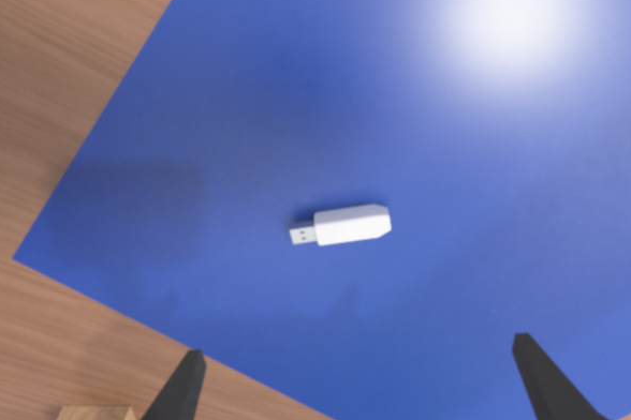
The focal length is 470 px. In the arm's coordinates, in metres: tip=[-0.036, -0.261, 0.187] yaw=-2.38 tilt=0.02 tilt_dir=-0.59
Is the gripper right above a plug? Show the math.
Plug: pixel (342, 225)
Where the gripper would land: (349, 176)
Error right in the image ≈ -0.004 m
Error up in the image ≈ -0.018 m
Image right, in the arm's axes = (cos(yaw), sin(yaw)) = (cos(-2.38), sin(-2.38)) = (-0.724, -0.690)
Image up, in the arm's axes = (-sin(yaw), cos(yaw)) = (0.690, -0.724)
Move = error right × image right + error up × image up = -0.004 × (-0.724, -0.690) + (-0.018) × (0.690, -0.724) = (-0.010, 0.016) m
Target = tip + move = (-0.036, -0.261) + (-0.010, 0.016) = (-0.046, -0.245) m
Length of the move = √((-0.010)² + 0.016²) = 0.019 m
Lined up (within 0.02 m)? 0.019 < 0.02, so yes
